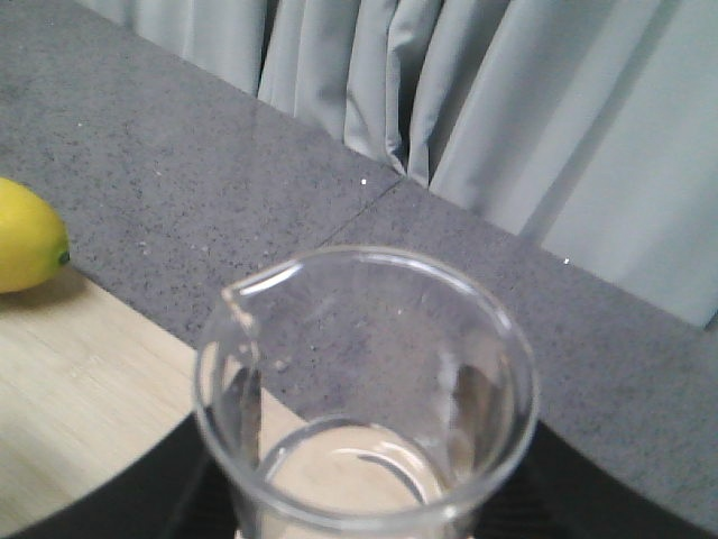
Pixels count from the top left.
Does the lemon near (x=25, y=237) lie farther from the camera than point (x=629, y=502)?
Yes.
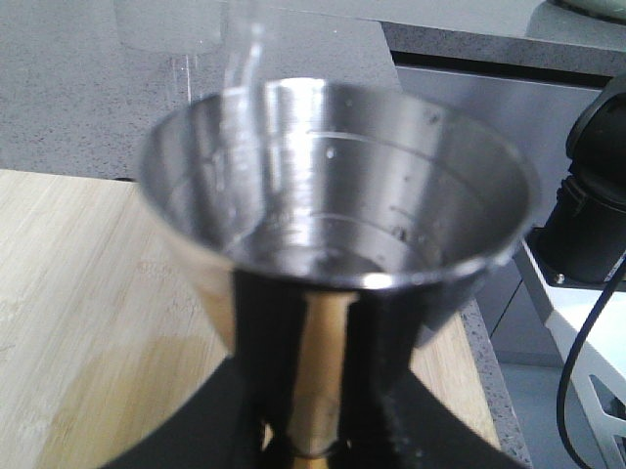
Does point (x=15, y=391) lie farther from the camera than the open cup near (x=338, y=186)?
Yes.
